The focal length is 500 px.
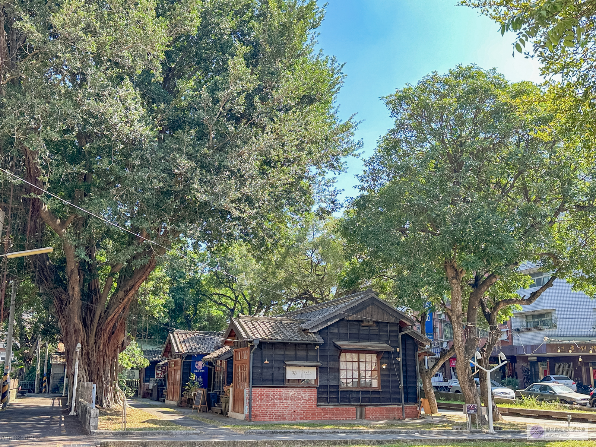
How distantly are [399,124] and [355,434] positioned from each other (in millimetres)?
12575

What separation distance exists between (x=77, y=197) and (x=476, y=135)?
49.7 ft

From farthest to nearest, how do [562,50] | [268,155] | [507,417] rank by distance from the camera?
[507,417], [268,155], [562,50]

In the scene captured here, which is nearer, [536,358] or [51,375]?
[536,358]

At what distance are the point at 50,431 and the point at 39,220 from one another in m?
8.19

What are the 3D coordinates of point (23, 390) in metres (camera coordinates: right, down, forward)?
(-24.98, 15.19, 45.22)

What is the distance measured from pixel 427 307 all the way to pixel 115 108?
17.7 meters

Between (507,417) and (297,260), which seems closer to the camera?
(507,417)

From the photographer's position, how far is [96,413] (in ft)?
48.4

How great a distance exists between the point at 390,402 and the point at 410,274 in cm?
572

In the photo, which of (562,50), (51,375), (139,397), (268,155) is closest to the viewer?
(562,50)

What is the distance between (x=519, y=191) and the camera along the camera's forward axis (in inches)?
802

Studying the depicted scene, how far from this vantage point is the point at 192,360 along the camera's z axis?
92.6 feet

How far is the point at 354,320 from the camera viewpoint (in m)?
20.8

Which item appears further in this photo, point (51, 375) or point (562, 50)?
point (51, 375)

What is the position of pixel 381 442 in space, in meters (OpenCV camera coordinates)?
(2.35, 6.13, 13.90)

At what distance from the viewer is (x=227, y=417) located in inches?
827

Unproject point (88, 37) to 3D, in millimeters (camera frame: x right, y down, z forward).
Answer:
(-6574, -5826, 15602)

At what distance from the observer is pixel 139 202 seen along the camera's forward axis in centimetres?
1680

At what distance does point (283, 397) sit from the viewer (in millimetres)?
18938

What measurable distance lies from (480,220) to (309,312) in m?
9.44

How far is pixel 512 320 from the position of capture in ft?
137

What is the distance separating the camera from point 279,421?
1861 centimetres
